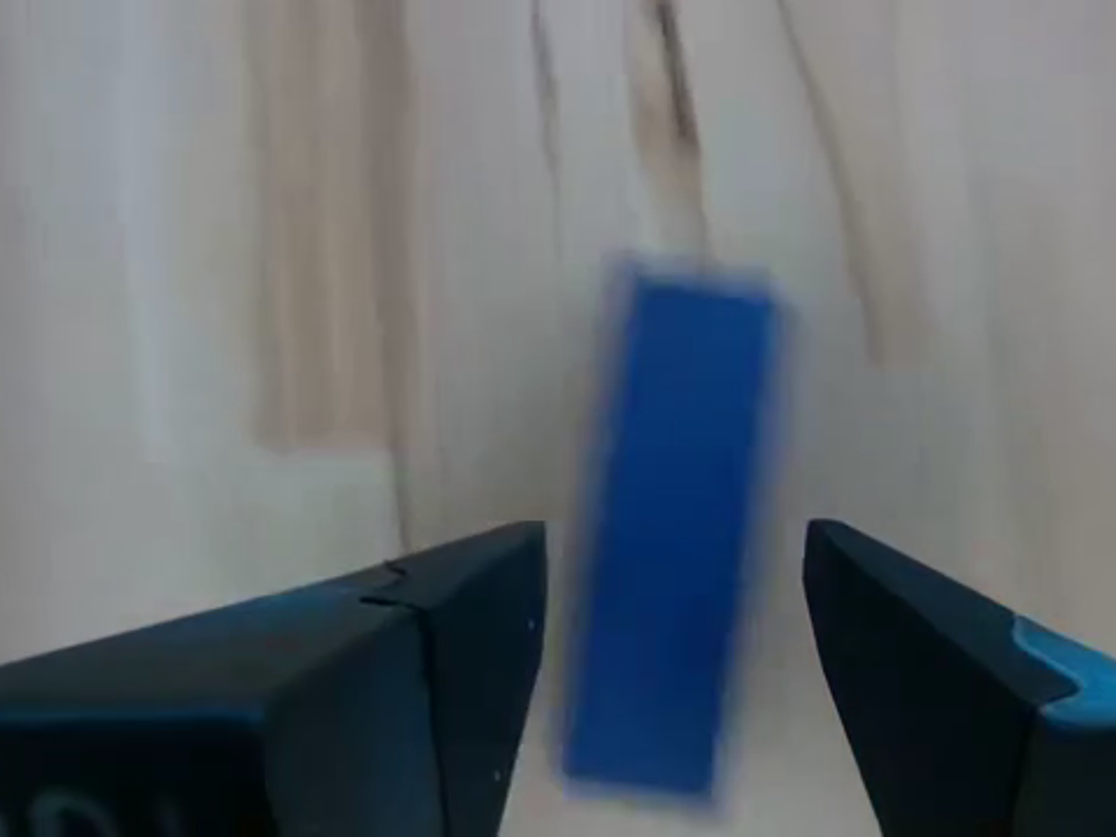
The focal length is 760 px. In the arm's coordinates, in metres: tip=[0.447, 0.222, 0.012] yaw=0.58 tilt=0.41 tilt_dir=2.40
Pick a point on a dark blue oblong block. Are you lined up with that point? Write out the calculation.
Dark blue oblong block: pixel (668, 547)
Spot straight below the gripper: (678, 550)
Error right in the picture ≈ -0.001 m
Error up in the picture ≈ 0.001 m
Picture right, in the arm's axes = (cos(yaw), sin(yaw)) = (cos(0.58), sin(0.58)) = (0.836, 0.548)
Picture up, in the arm's axes = (-sin(yaw), cos(yaw)) = (-0.548, 0.836)
Move = error right × picture right + error up × picture up = -0.001 × (0.836, 0.548) + 0.001 × (-0.548, 0.836) = (-0.001, 0.000) m
Goal = tip + move = (0.447, 0.222) + (-0.001, 0.000) = (0.446, 0.222) m
Distance to move = √((-0.001)² + 0.000²) = 0.001 m
Lined up (within 0.02 m)? 0.001 < 0.02, so yes
